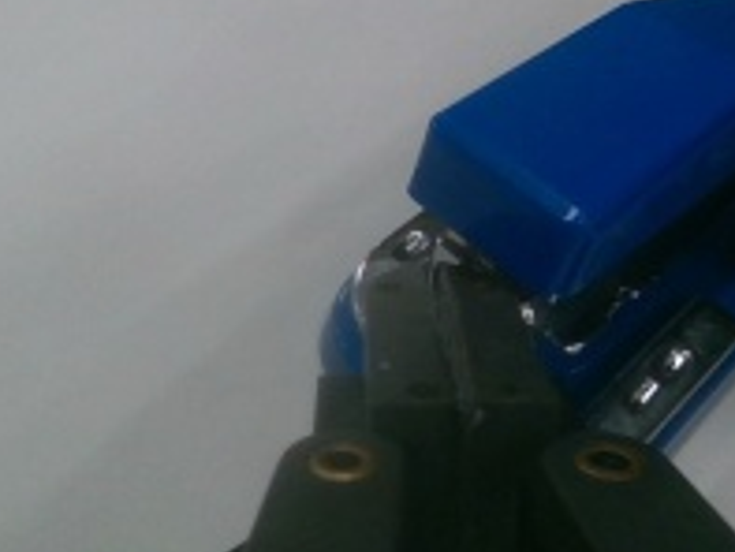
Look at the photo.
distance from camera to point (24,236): 0.155 meters
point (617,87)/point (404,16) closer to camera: point (617,87)
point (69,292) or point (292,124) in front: point (69,292)
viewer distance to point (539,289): 0.086 meters
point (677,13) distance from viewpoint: 0.108 meters
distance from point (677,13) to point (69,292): 0.110 meters
